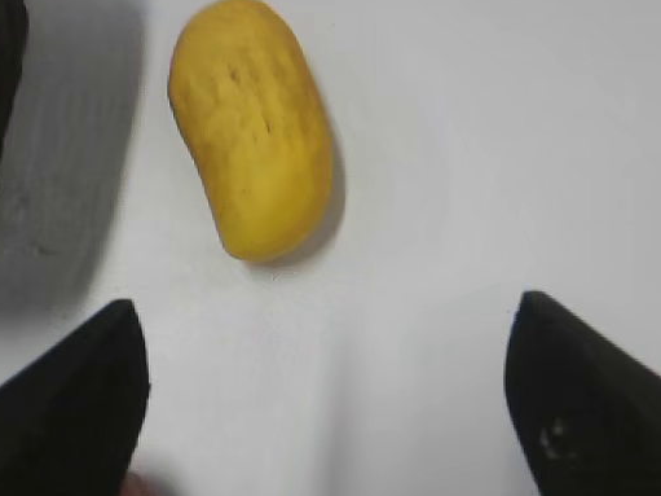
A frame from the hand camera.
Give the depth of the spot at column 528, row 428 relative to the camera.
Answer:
11.3 centimetres
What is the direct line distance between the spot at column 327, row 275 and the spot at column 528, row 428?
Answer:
14.0 centimetres
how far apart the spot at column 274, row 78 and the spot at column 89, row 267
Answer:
10.1 centimetres
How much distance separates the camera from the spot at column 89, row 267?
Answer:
24.3 centimetres
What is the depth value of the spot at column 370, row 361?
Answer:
24.2 centimetres
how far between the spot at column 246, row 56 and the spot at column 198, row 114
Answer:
2.6 centimetres
